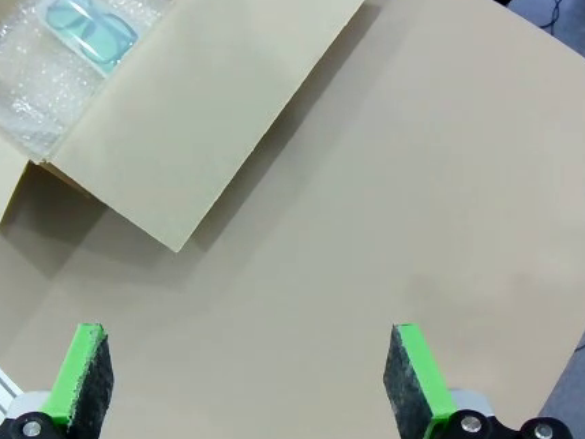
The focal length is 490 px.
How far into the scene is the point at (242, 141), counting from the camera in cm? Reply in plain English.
The depth is 39.6 cm.
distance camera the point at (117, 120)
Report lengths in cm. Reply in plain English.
Close to 36.3 cm.
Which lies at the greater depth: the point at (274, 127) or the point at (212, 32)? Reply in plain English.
The point at (274, 127).
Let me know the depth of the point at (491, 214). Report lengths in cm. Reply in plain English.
Its depth is about 41.2 cm.
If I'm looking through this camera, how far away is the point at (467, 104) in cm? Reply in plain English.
It's roughly 43.7 cm from the lens.
